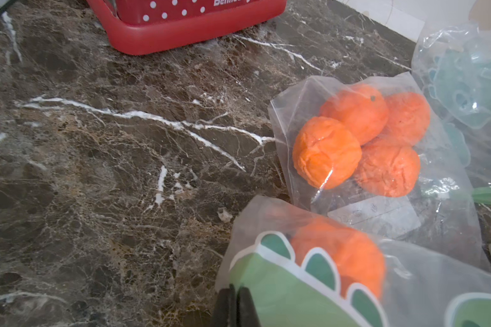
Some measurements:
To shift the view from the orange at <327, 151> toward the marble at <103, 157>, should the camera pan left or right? Left
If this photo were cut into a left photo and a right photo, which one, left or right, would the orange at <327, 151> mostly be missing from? Left
